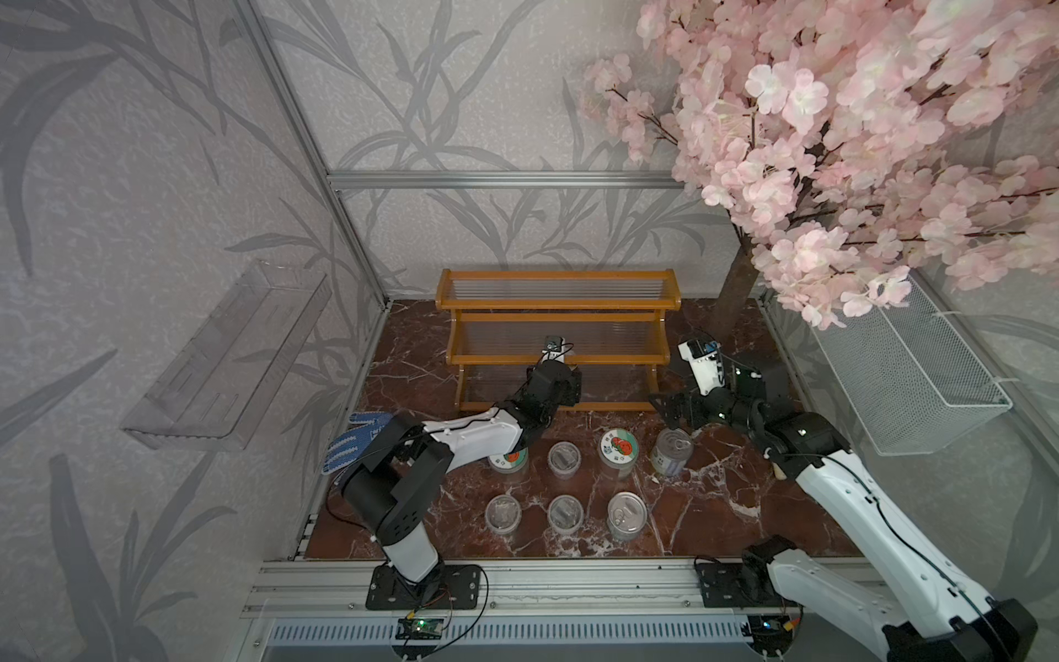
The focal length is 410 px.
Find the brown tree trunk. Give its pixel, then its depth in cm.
(727, 314), 91.5 cm
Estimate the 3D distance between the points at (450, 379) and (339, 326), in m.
0.32
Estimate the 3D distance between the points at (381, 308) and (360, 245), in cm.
22.7
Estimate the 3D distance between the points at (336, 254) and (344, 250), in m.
0.05
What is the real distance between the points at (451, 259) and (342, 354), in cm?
38.9
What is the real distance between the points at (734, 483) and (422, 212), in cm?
98.7
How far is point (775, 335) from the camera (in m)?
1.19
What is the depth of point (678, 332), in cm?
115.2
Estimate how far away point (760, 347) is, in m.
1.11
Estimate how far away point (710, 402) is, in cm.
64.7
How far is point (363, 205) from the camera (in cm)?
102.8
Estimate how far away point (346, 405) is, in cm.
105.8
